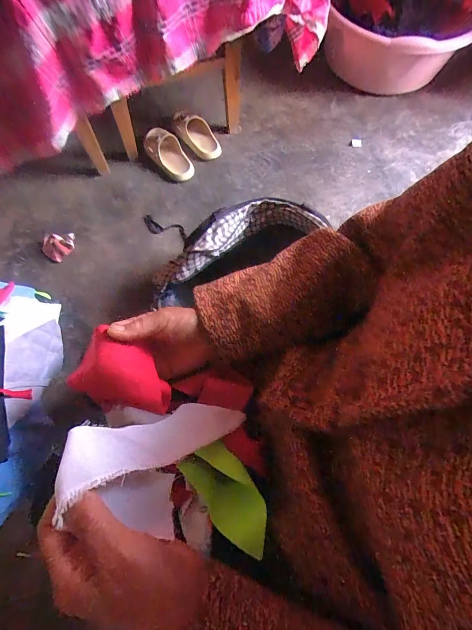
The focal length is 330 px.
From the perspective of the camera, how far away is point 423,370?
180 mm

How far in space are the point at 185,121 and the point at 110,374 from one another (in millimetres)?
973

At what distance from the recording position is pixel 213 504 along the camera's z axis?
299mm

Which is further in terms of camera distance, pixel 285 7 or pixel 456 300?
pixel 285 7

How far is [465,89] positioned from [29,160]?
149.2cm

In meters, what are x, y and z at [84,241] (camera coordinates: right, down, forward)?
(-0.436, -0.211, 0.960)

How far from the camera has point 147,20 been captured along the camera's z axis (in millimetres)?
649

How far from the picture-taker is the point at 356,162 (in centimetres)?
108.0

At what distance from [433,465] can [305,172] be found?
1062mm

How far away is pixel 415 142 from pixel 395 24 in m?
0.406

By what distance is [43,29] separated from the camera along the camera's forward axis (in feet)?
2.054

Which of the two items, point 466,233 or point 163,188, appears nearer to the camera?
point 466,233

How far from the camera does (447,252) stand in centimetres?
23.1

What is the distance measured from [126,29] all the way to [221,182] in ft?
1.456

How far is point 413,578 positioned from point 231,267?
75.9 cm

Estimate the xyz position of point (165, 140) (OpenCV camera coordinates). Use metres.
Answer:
(-0.218, -0.534, 1.020)

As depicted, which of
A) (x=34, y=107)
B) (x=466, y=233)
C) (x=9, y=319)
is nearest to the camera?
(x=466, y=233)

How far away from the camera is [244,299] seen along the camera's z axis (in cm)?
34.6

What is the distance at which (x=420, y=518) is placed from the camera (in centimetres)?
16.1

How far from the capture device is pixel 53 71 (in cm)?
68.6

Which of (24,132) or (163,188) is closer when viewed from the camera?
(24,132)

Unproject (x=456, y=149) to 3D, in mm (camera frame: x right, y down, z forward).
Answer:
(744, -560, 1123)

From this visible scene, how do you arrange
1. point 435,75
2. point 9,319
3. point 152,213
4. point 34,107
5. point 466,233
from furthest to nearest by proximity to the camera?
point 435,75, point 152,213, point 34,107, point 9,319, point 466,233
